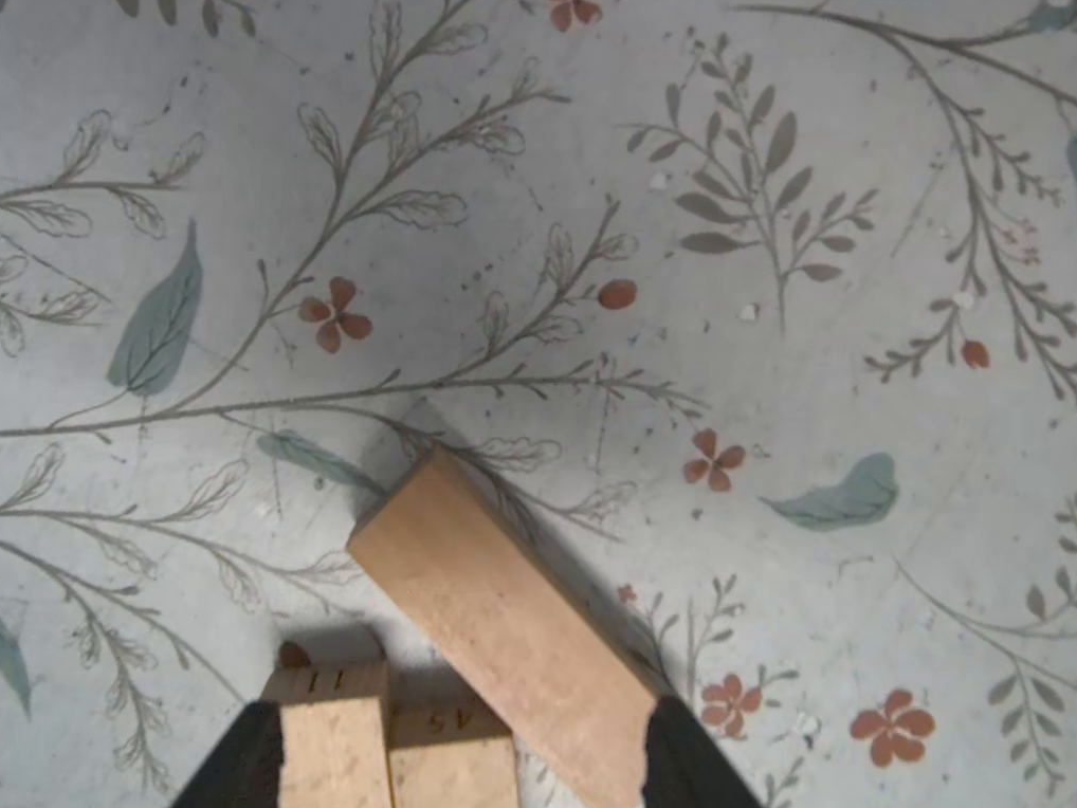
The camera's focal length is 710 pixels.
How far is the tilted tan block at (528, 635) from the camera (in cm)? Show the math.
Physical size ≈ 2.6 cm
Edge pixels: (472, 688), (572, 595)
Size in the image = √((572 − 472)² + (688 − 595)²) = 137 px
Depth = focal length × physical size ÷ size in the image = 710 × 2.6 ÷ 137 = 13.5 cm
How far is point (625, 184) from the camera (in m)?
0.143
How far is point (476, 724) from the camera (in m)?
0.143
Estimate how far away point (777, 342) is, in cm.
14.5
